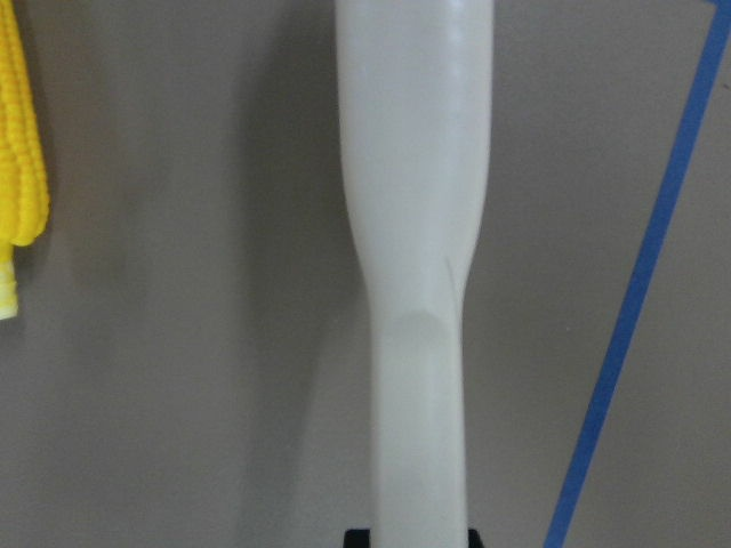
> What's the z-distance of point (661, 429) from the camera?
27.3 cm
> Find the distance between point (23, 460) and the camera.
25.3 cm
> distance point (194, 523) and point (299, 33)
24.0 cm
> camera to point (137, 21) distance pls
22.8 cm
